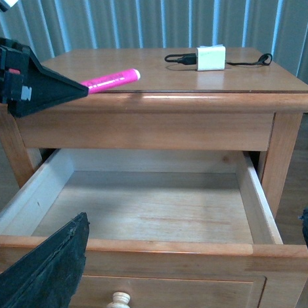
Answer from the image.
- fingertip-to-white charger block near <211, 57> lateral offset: right: 60 mm
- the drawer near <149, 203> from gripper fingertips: 365 mm
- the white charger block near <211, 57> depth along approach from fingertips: 392 mm
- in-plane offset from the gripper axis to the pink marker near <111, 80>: left: 75 mm / up: 0 mm
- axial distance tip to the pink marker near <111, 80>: 228 mm
